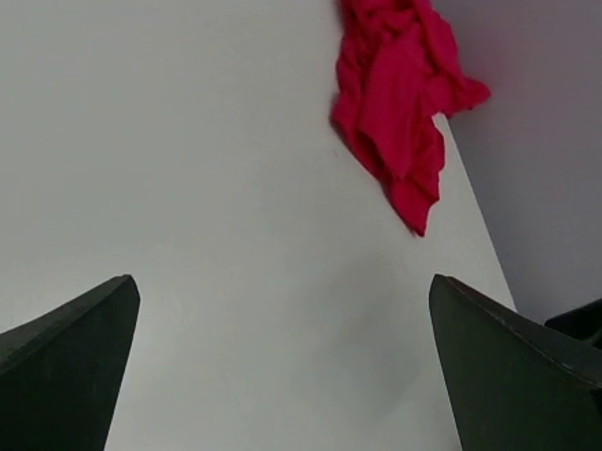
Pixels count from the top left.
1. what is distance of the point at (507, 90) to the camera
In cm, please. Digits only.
84.4
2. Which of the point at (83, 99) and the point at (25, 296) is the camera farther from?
point at (83, 99)
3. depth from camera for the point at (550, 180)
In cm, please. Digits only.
84.1
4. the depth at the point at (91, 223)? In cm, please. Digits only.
40.7
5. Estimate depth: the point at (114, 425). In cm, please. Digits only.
38.4
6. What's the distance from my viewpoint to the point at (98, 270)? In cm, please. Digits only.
40.2
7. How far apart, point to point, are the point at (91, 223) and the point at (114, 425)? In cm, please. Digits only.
15.0
